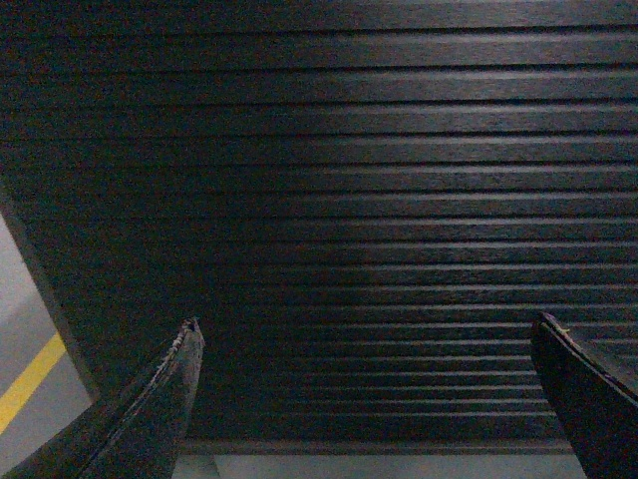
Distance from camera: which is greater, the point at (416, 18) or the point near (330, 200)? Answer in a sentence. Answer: Looking at the point at (416, 18) and the point near (330, 200), the one further back is the point near (330, 200).
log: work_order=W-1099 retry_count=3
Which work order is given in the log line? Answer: The work order is W-1099.
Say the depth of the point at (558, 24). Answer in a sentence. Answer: From the viewpoint of this photo, the point at (558, 24) is 0.253 m away.
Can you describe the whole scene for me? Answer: A black ribbed surface takes up nearly all of the view, with a faint sheen on its right side. Two dark gripper fingers reach in from the bottom left and bottom right. At the left edge there is a patch of grey with a yellow stripe, and a pale strip shows along the bottom.
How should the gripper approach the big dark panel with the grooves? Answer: Move in slowly and stop at light contact, so the fingers don't scrape or catch on the ridges.
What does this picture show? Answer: It shows a large, dark surface with horizontal ridges filling most of the view, with two dark gripper fingers at the lower corners.
